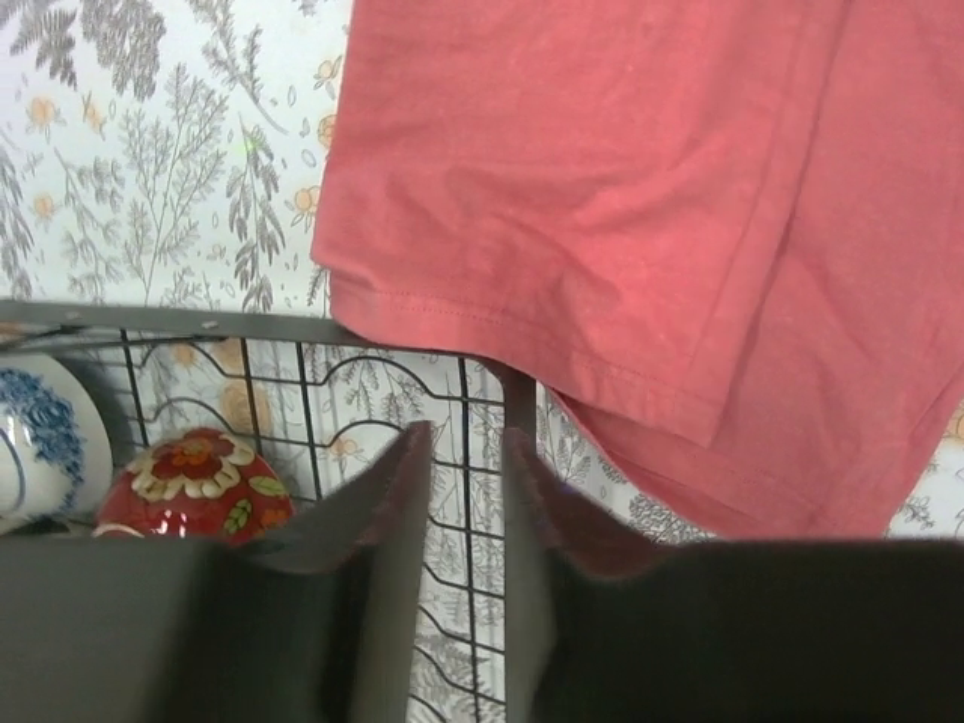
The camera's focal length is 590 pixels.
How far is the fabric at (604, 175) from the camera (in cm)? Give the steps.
True span: about 20.1 cm
Endpoints: (341, 105), (783, 224)
Span in the image = sqrt((783 - 341)^2 + (224 - 105)^2) = 458 px
Distance from the camera = focal length * true span / span in the image = 590 * 20.1 / 458 = 25.9 cm
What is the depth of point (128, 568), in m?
0.033
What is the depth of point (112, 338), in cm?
37.8
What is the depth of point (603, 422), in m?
0.271
